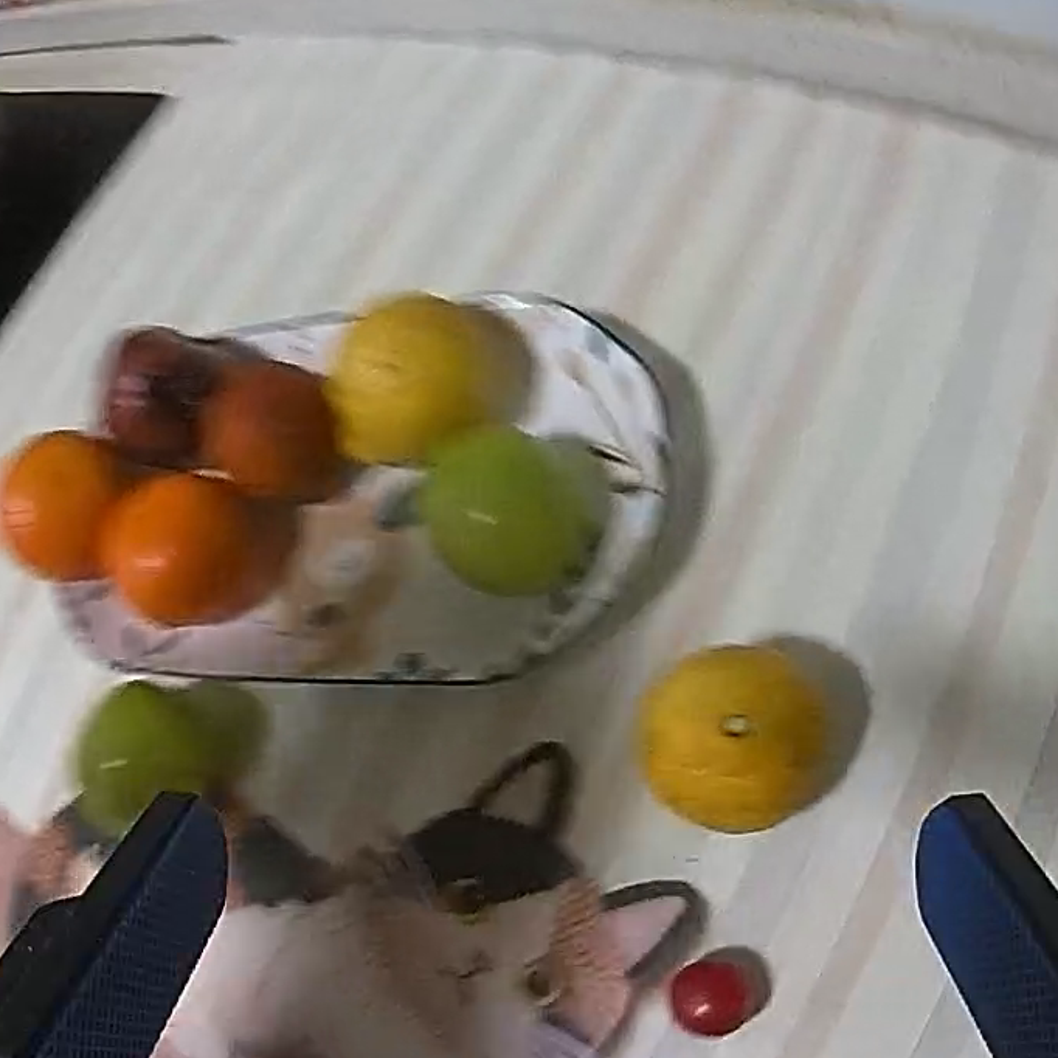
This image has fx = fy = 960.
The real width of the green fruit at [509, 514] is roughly 6 cm.
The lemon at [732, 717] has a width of 6 cm.
